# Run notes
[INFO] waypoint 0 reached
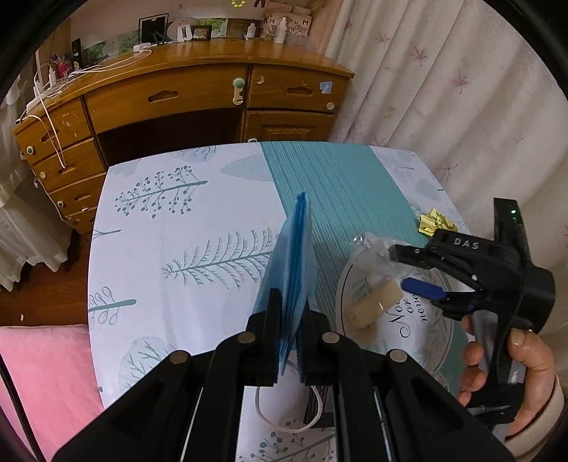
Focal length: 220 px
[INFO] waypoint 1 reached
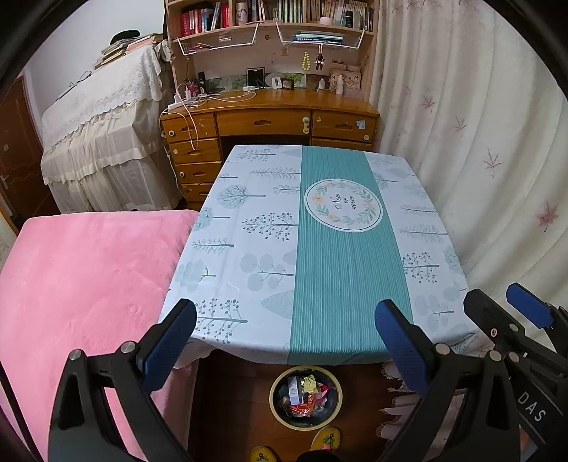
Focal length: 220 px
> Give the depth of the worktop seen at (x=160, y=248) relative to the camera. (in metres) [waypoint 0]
0.208 m
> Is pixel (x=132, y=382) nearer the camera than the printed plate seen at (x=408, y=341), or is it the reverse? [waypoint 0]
pixel (x=132, y=382)
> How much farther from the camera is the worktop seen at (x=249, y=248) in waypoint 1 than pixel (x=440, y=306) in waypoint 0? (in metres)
0.254 m
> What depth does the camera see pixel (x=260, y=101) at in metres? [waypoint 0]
0.567 m
